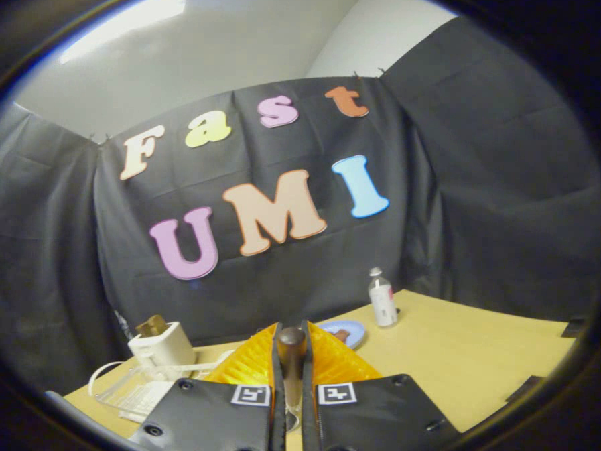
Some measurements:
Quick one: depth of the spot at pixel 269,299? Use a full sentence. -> The picture puts the spot at pixel 269,299 at a depth of 78.3 centimetres.
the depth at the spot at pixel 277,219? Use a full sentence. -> The camera sees the spot at pixel 277,219 at a depth of 83.8 centimetres.
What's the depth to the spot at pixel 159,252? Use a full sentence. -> The spot at pixel 159,252 is at a depth of 75.8 centimetres.
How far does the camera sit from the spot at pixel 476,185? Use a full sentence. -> Measured from the camera, the spot at pixel 476,185 is 66.6 centimetres away.
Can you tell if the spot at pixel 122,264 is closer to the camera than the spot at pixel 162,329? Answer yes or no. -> no
